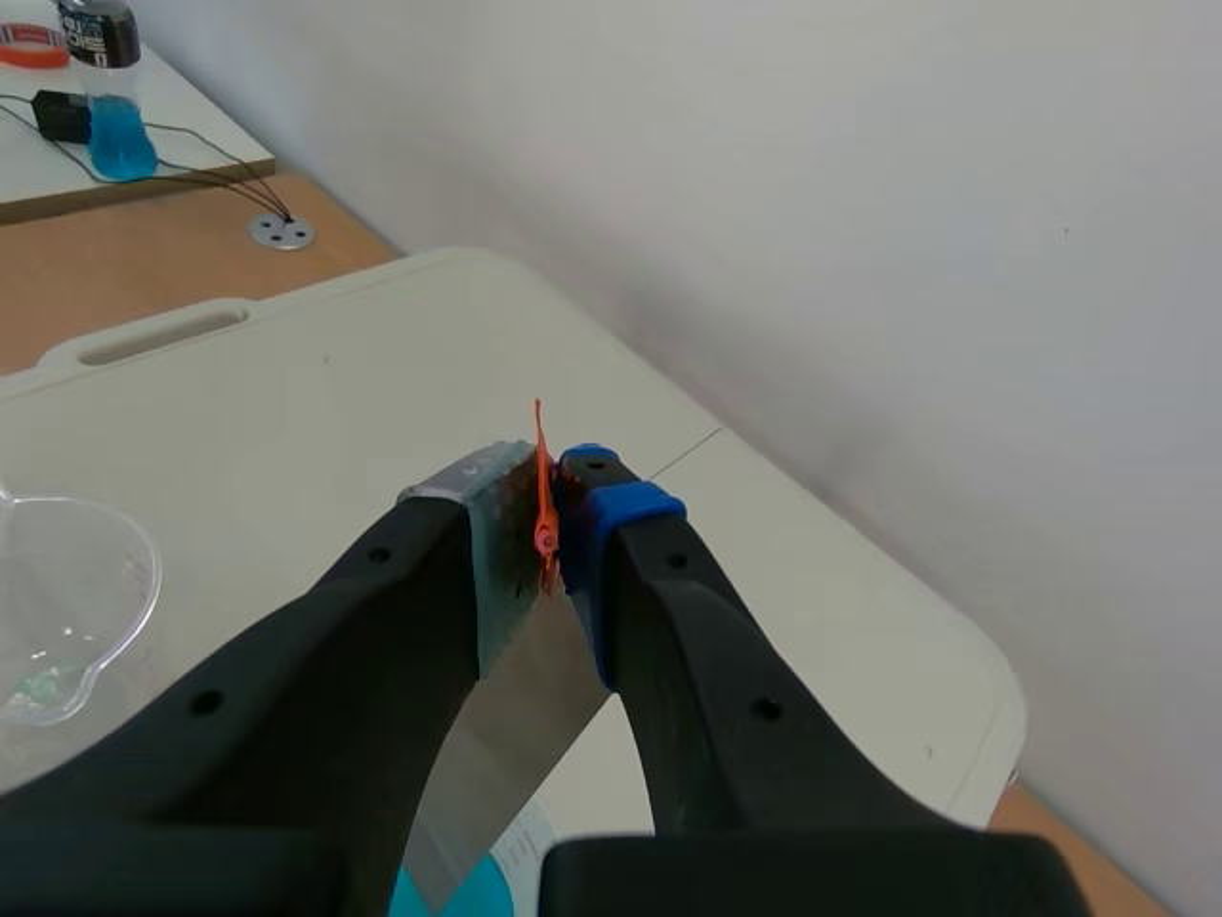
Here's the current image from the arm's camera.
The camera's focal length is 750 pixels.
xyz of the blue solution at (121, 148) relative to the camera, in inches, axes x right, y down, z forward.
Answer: [-22.9, -14.0, 33.7]
